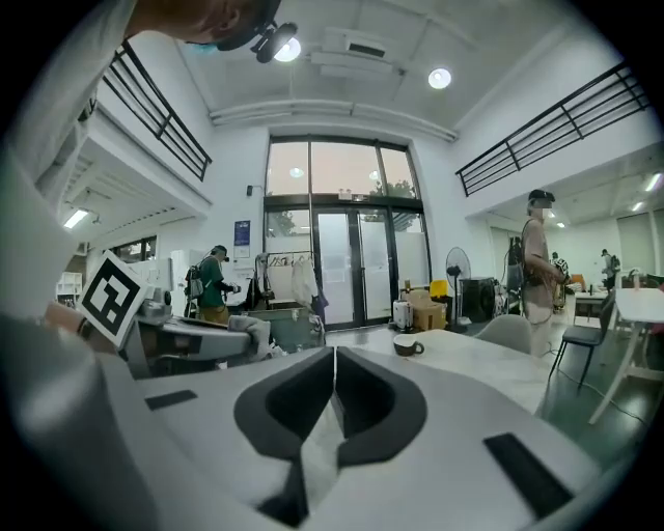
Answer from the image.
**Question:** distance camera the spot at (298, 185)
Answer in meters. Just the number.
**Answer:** 2.90

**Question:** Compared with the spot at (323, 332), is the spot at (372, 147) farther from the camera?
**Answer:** Yes.

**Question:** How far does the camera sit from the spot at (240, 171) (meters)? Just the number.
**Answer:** 2.44

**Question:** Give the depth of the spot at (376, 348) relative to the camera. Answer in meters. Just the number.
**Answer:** 0.67

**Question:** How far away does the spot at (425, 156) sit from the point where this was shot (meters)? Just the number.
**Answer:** 3.04

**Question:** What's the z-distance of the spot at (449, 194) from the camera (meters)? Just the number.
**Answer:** 3.05

